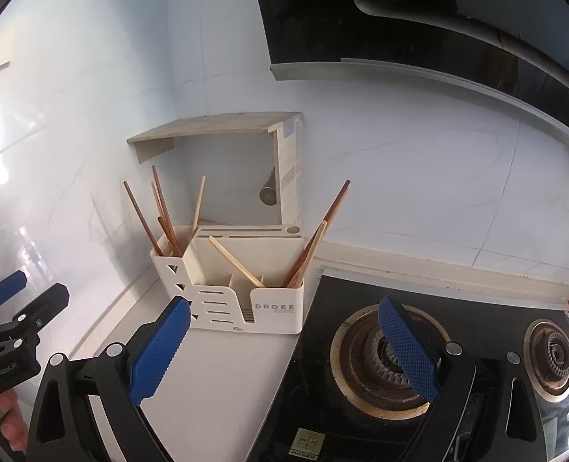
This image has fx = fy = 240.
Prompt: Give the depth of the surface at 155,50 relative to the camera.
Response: 32.3 centimeters, roughly.

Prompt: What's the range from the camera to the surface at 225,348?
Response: That's 34.4 centimeters.

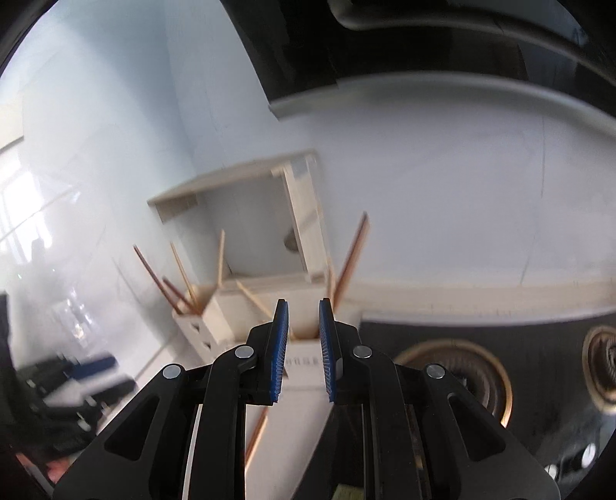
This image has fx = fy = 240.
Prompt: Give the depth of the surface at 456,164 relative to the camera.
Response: 28.0 centimeters, roughly.

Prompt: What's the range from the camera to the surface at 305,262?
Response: That's 32.4 centimeters.

